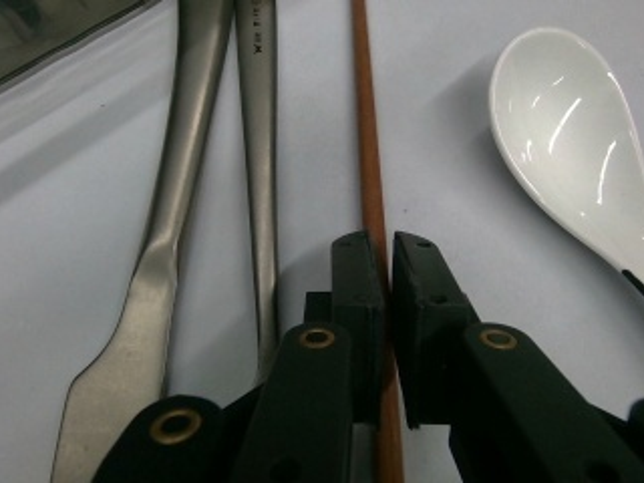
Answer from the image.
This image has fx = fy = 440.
Operator: What distance is the white ceramic spoon at (x=582, y=141) from the camera at?
Robot: 12.3cm
Operator: How far back from the lens is the thin brown chopstick at (x=369, y=151)?
Robot: 12.7cm
Operator: Between the spot at pixel (x=467, y=43) and the spot at pixel (x=459, y=246), which is nearer the lens?
Robot: The spot at pixel (x=459, y=246)
Operator: Is the spot at pixel (x=89, y=111) or the spot at pixel (x=41, y=341) the nearer one?
Robot: The spot at pixel (x=41, y=341)
